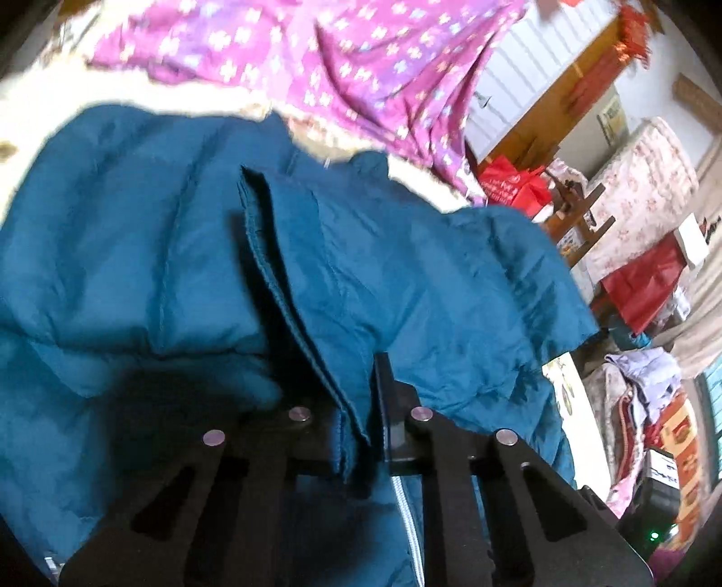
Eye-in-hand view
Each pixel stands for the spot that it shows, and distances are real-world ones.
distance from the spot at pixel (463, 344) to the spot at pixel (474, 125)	124.1 cm
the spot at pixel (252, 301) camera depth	11.5 cm
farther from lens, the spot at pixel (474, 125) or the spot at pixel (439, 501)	the spot at pixel (474, 125)
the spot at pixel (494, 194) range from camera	107.9 cm
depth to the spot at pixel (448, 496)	4.6 cm
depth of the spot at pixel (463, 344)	16.3 cm
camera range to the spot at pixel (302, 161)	21.4 cm
